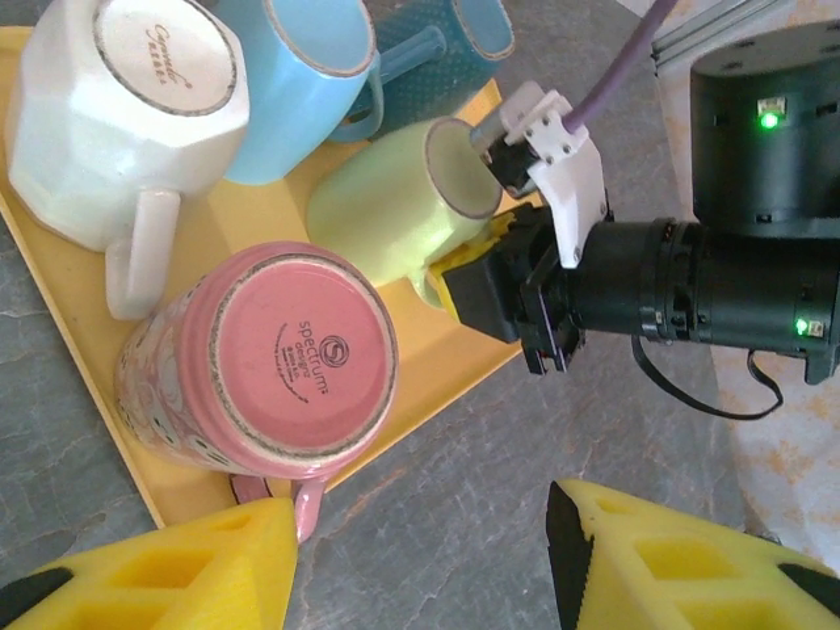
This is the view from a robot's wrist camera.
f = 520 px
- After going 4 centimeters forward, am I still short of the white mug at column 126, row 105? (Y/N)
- Y
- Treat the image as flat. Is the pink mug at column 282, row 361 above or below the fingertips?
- above
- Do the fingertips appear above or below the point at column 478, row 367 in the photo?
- below
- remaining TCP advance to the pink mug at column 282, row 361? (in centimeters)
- 8.5 centimeters
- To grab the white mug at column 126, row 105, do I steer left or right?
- left
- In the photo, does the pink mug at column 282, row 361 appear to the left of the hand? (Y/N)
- Y
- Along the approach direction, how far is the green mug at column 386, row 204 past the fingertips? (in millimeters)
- 203 millimeters
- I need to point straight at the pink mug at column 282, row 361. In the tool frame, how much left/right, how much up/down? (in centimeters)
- 4.8 centimeters left and 2.0 centimeters down
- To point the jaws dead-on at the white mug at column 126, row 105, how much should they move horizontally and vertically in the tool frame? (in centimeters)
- 9.5 centimeters left and 6.1 centimeters up
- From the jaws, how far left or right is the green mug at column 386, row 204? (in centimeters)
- 1.9 centimeters left
